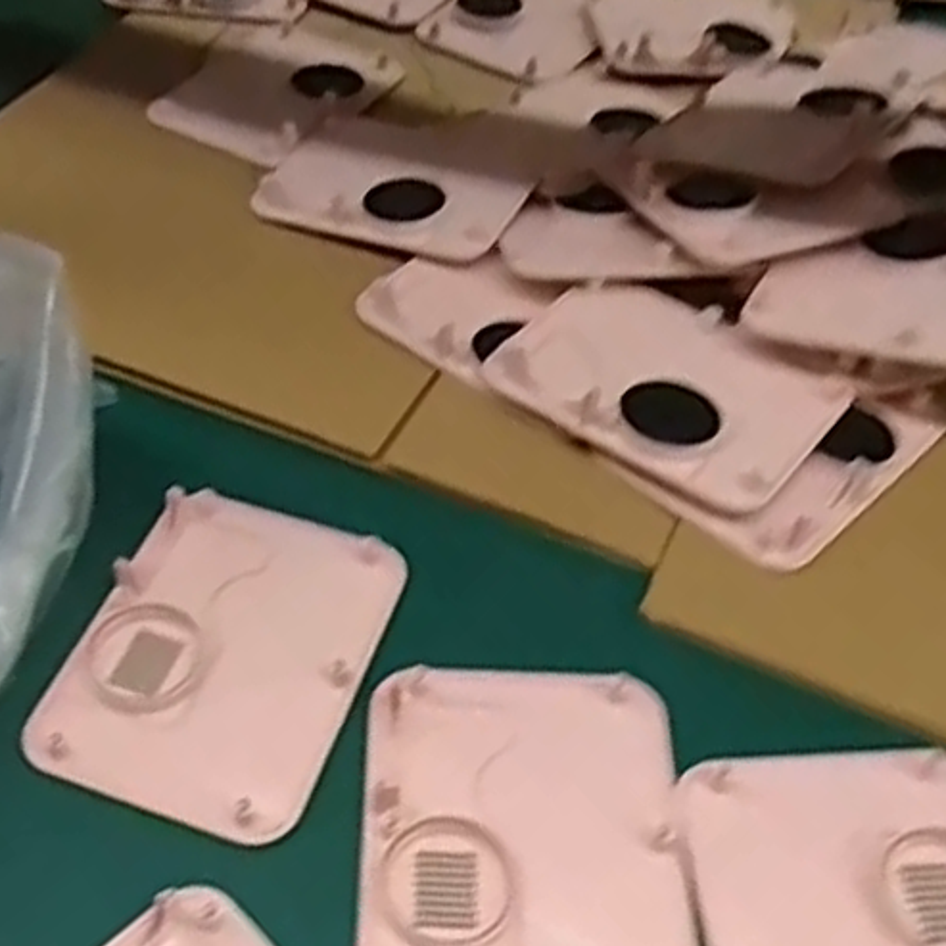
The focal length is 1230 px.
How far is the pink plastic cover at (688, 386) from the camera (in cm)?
49.8
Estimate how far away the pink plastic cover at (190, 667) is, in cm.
42.8
